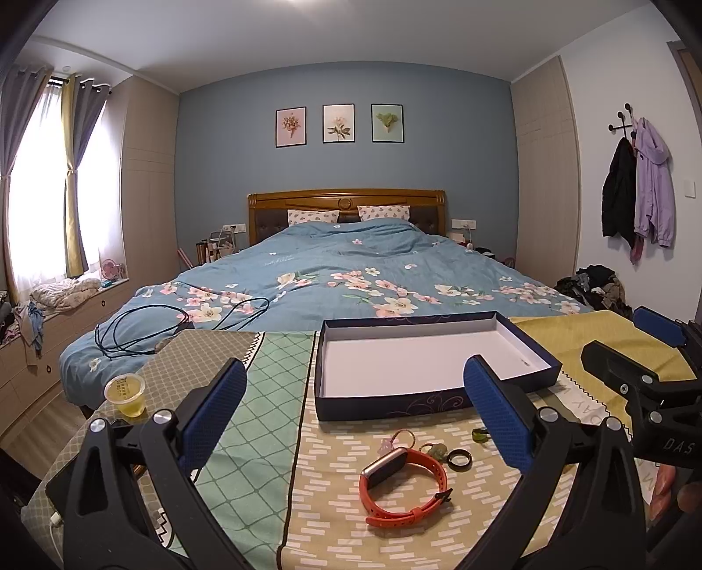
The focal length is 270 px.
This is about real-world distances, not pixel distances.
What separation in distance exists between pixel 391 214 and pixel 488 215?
3.530 feet

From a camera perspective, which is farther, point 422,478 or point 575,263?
point 575,263

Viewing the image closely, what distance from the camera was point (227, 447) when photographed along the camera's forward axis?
19.4 centimetres

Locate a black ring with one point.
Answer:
[459,459]

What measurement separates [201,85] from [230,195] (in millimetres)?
1431

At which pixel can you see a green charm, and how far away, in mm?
(479,434), 206 mm

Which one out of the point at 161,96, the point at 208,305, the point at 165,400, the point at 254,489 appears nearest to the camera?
the point at 254,489

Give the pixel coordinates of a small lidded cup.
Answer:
[126, 393]

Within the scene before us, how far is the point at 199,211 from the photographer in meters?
2.420

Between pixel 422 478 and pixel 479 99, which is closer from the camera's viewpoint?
pixel 422 478

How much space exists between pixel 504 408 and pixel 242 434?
0.237m

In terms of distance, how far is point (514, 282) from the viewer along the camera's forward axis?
101.7 cm

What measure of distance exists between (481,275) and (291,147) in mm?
2041

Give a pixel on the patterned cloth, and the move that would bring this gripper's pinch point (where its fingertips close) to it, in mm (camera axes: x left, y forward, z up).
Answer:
(263, 474), offset (74, 41, -122)

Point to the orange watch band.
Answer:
(406, 487)

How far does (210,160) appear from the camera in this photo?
2279 millimetres

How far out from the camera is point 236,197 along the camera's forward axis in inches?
93.92

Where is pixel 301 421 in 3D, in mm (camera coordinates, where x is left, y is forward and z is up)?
(53, 243, -140)

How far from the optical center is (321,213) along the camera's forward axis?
7.270ft

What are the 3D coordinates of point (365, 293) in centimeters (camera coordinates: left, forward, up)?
(-3.1, 75.8, -3.2)

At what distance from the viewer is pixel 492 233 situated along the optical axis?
2.465 m

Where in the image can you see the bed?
[351, 263]

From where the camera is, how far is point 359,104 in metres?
2.146
